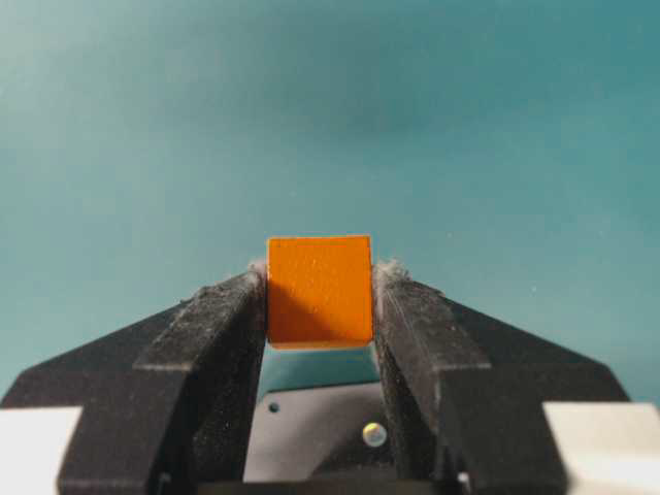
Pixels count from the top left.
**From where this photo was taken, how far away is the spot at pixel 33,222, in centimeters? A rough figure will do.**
34 centimeters

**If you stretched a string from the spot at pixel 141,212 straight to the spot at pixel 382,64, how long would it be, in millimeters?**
141 millimeters

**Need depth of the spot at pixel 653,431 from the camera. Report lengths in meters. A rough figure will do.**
0.08 meters

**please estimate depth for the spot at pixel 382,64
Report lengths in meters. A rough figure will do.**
0.33 meters

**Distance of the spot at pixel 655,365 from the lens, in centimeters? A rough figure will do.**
32 centimeters

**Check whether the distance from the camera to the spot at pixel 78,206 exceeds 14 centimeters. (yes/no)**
yes

